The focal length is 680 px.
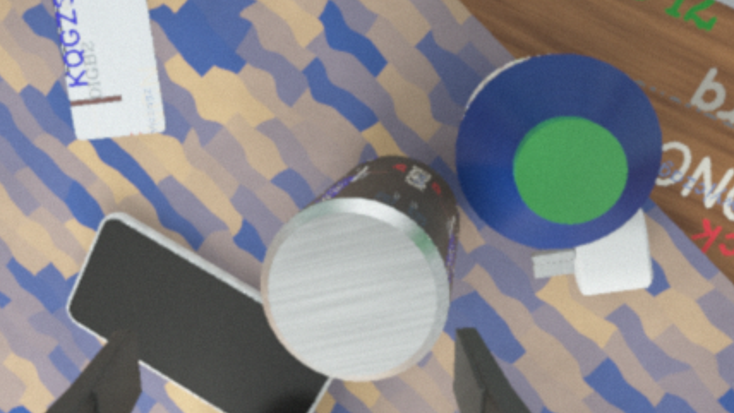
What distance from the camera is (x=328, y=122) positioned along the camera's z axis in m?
0.343

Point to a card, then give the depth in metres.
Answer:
(108, 52), 0.354 metres

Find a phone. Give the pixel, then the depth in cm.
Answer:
(194, 328), 37.0 cm

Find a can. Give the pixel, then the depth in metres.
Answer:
[366, 271], 0.227 metres

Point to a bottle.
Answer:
(558,151)

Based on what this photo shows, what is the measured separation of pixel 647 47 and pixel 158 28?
0.237m

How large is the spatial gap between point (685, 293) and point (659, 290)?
1.1 centimetres

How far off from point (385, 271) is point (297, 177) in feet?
0.451

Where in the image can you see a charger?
(602, 261)

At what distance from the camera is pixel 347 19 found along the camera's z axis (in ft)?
1.088

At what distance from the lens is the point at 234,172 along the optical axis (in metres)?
0.357

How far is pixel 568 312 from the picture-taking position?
343mm

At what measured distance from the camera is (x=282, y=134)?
348 mm

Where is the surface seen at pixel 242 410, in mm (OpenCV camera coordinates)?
(-70, 114, 375)

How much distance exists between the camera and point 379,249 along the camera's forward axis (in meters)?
0.225

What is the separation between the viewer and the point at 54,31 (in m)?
0.357

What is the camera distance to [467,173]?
23.8 centimetres

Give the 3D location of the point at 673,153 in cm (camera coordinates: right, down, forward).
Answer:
(14.0, -2.4, 32.4)
